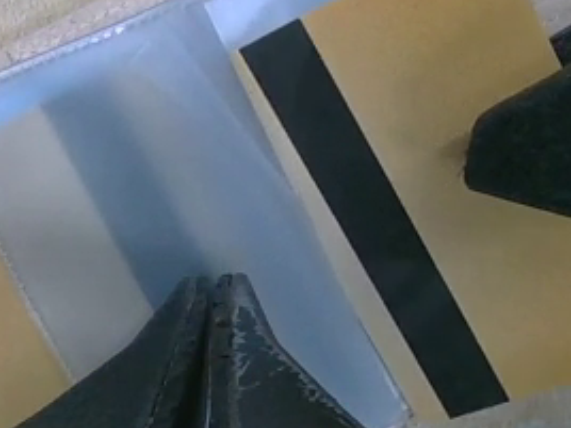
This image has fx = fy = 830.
Q: Say the depth of the surface at (499, 145). Report lengths in inches. Tell me briefly.
A: About 5.0 in from the camera.
Q: I'd like the distance from the camera to the surface at (565, 277). Report lengths in inches. Tell me briefly.
A: Roughly 6.0 in from the viewpoint.
Q: Are the camera and the surface at (62, 133) more than 10 in apart?
A: no
